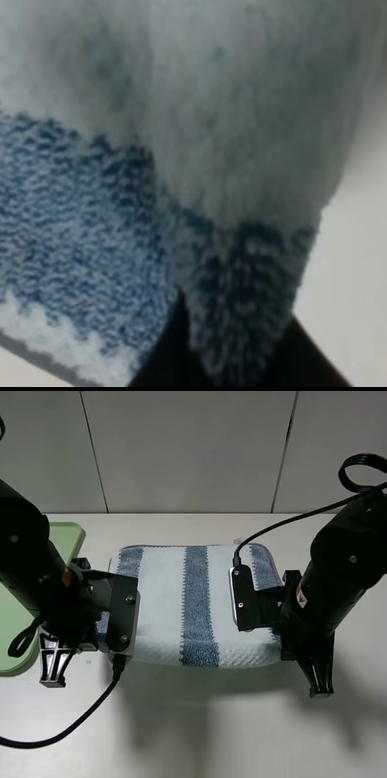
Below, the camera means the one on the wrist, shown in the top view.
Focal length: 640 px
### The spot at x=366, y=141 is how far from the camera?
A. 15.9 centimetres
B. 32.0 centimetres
A

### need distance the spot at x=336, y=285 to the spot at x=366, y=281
0.8 centimetres

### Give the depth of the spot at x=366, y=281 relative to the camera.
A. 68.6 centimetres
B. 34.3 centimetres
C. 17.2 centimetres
C

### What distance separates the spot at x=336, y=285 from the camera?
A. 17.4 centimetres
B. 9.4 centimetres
A

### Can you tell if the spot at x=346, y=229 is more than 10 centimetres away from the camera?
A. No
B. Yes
B

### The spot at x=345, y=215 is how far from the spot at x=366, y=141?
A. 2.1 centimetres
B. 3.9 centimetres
A

